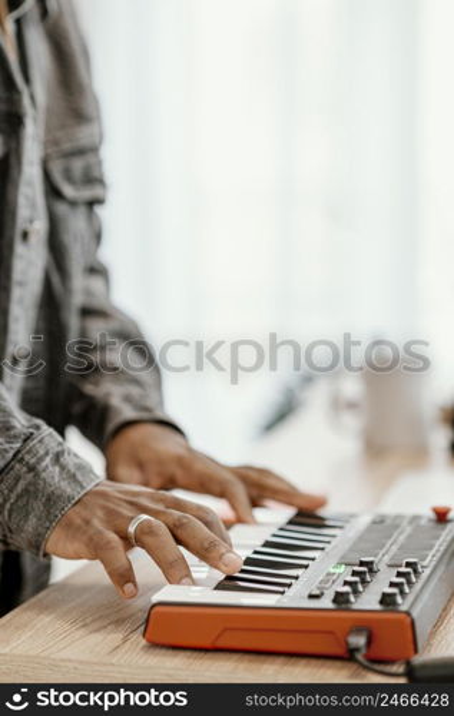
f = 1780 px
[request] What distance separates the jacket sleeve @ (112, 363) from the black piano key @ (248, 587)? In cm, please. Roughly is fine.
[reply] 53 cm
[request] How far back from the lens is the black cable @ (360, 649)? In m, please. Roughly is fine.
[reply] 1.24 m
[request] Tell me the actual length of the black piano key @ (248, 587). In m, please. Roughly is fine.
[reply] 0.05 m
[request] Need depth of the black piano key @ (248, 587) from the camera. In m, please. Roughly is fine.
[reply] 1.33 m
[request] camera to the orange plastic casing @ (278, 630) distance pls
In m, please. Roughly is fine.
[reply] 1.27 m
